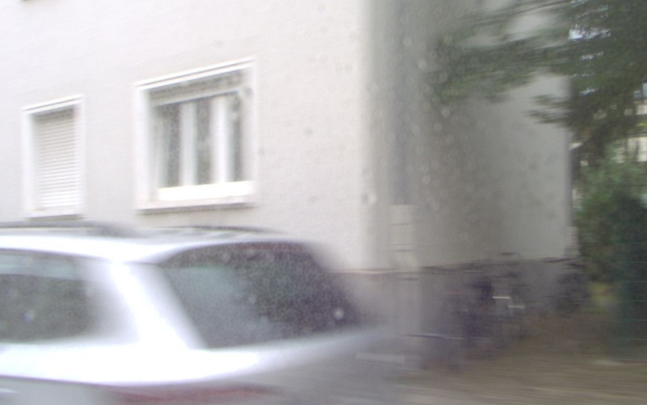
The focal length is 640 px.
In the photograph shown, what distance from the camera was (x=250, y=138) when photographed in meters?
7.19

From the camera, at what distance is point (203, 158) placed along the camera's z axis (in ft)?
25.9

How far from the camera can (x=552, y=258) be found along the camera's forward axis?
1337 centimetres

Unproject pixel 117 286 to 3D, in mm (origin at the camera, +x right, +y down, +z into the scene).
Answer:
(-719, 279, 2190)

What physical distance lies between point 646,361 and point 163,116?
6403 mm

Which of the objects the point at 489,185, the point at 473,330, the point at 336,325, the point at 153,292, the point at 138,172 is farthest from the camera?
the point at 489,185

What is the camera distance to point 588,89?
18.5ft

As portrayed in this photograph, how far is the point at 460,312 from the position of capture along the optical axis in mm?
6958

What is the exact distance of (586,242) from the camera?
1961cm

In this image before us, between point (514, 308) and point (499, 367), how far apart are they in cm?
200

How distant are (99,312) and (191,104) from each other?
608cm

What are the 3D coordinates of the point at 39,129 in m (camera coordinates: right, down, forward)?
(-4.21, -1.02, 9.46)

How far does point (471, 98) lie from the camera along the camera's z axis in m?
6.52

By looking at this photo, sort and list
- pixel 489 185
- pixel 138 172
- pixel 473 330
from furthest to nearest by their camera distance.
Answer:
1. pixel 489 185
2. pixel 138 172
3. pixel 473 330

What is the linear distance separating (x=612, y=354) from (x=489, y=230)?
8.89ft

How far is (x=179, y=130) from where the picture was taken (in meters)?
8.53

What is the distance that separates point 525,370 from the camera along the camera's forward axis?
689 cm

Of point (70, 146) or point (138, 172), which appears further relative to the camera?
point (70, 146)

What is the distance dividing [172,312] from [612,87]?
4.91 metres

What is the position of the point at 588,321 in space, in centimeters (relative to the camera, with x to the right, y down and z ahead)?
(476, 206, 1135)

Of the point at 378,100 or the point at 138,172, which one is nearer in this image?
the point at 378,100

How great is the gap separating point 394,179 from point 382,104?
0.78m

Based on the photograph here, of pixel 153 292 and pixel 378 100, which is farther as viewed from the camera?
pixel 378 100
